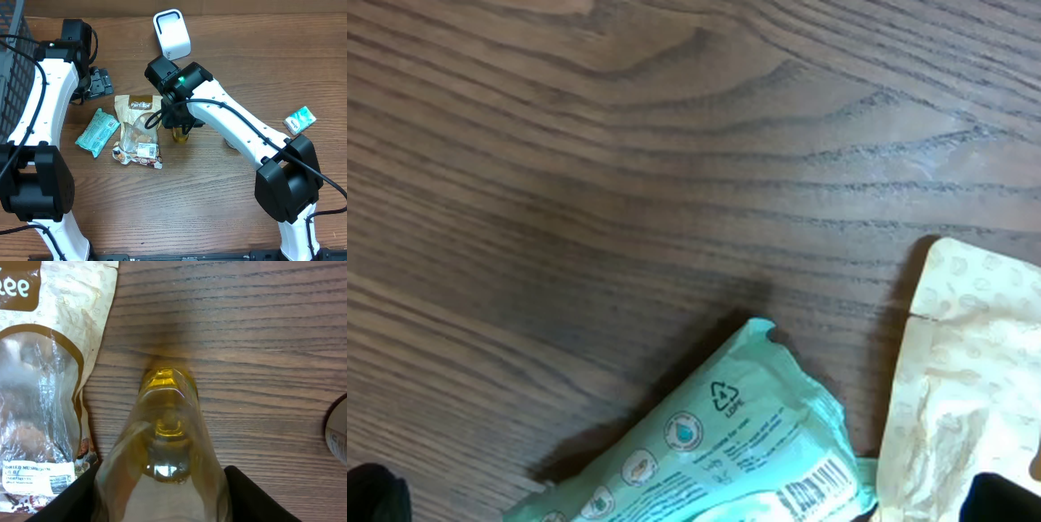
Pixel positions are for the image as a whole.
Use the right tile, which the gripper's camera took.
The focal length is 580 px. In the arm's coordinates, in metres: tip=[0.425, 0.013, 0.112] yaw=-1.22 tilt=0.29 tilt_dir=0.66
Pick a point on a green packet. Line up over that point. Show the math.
Green packet: pixel (691, 479)
Spot straight below the gripper: (703, 328)
Gap right in the image ≈ -0.002 m
Gap up in the image ≈ -0.045 m
Image right, in the arm's axes = (cos(yaw), sin(yaw)) = (cos(-1.22), sin(-1.22)) = (0.344, -0.939)
Image up, in the arm's axes = (-sin(yaw), cos(yaw)) = (0.939, 0.344)
Move = gap right × image right + gap up × image up = -0.002 × (0.344, -0.939) + (-0.045) × (0.939, 0.344) = (-0.043, -0.014) m
Target = tip + move = (0.425, 0.013) + (-0.043, -0.014) = (0.382, -0.001) m
Distance to move = √((-0.043)² + (-0.014)²) = 0.045 m
Lined up already (within 0.02 m)? 0.045 ≥ 0.02, so no
